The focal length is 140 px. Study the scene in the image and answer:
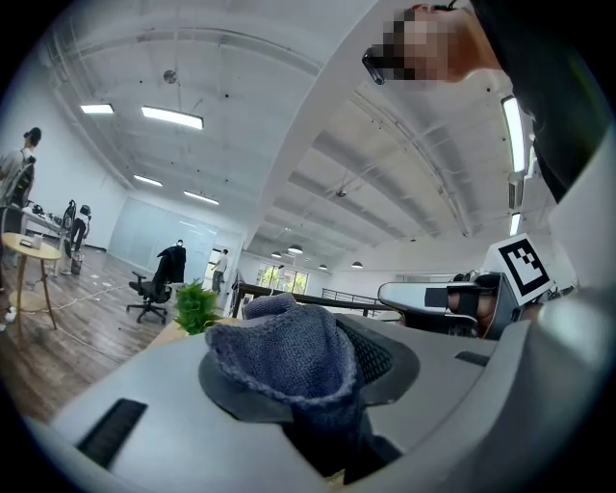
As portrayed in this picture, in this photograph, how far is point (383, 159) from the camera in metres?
2.314

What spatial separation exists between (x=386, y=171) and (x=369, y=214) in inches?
80.12

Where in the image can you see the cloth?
[290,356]

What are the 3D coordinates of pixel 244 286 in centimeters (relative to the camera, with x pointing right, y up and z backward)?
(-52.6, -33.3, -115.4)

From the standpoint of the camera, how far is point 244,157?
10.101ft

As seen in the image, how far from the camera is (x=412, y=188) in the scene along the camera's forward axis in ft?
9.315

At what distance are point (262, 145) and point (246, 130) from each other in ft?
1.517

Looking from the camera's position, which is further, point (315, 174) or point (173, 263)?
point (315, 174)

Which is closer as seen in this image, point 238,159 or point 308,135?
point 308,135

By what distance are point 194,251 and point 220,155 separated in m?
3.324

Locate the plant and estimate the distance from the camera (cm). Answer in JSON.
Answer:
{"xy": [194, 304], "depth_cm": 43.1}

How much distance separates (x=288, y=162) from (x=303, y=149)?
0.741 ft

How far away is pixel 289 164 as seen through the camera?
128.3 centimetres

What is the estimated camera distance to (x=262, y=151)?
2856mm

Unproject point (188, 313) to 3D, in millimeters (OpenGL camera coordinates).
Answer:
(-436, -244, -419)

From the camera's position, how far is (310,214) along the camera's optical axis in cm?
524.9

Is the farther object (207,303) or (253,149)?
(253,149)

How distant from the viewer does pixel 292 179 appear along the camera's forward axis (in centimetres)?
356.4

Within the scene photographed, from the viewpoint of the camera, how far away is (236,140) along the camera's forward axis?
256.3cm
